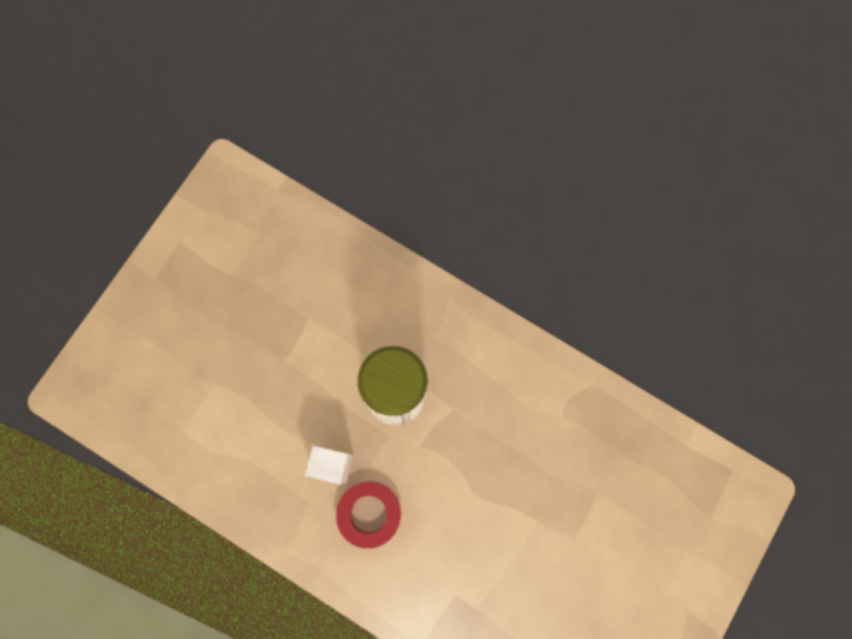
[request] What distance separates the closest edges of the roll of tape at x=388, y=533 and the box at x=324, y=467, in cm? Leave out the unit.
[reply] 0.6
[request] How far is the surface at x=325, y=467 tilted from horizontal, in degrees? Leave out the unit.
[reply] 0
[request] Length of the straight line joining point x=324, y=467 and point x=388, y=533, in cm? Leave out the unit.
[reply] 9.0
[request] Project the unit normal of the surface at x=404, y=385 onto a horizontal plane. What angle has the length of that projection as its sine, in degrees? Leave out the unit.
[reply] 0
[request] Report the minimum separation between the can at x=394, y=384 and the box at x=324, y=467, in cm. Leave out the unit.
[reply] 3.9
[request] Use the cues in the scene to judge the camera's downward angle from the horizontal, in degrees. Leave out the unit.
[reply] 79
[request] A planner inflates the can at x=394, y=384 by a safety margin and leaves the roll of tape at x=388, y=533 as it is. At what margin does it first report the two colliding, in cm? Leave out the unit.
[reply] 5.2
